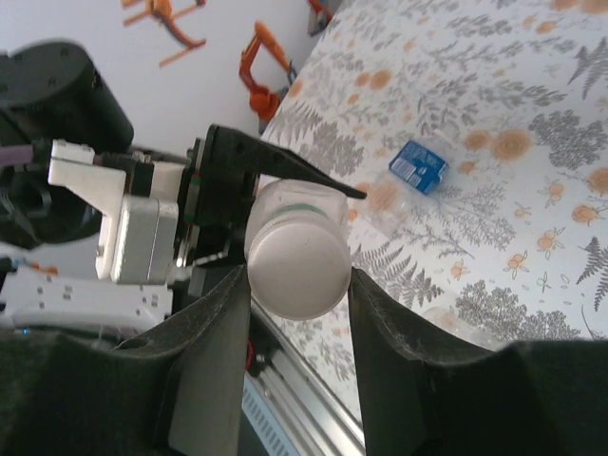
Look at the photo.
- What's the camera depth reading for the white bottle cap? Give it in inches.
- 5.4 inches
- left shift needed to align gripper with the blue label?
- no
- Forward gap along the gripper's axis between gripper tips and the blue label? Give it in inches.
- 10.4 inches
